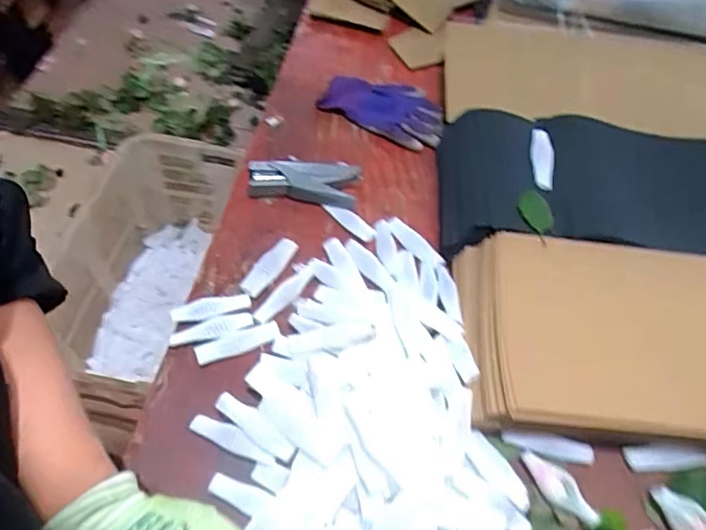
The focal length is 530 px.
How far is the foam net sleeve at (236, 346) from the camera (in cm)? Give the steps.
Edges: (195, 356), (279, 331)
True span ≈ 9.5 cm
Apparent span = √((279 − 195)² + (356 − 331)²) = 88 px
Distance = focal length × true span ÷ apparent span = 530 × 9.5 ÷ 88 = 57.2 cm
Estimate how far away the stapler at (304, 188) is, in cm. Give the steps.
Edges: (248, 165), (359, 179)
True span ≈ 14.9 cm
Apparent span = √((359 − 248)² + (179 − 165)²) = 112 px
Distance = focal length × true span ÷ apparent span = 530 × 14.9 ÷ 112 = 70.5 cm
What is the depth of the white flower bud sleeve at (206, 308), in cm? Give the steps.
Edges: (170, 317), (249, 296)
True span ≈ 9.1 cm
Apparent span = √((249 − 170)² + (317 − 296)²) = 82 px
Distance = focal length × true span ÷ apparent span = 530 × 9.1 ÷ 82 = 58.8 cm
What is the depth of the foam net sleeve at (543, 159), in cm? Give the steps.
Edges: (542, 129), (542, 190)
True span ≈ 7.6 cm
Apparent span = 190 − 129 = 61 px
Distance = focal length × true span ÷ apparent span = 530 × 7.6 ÷ 61 = 66.0 cm
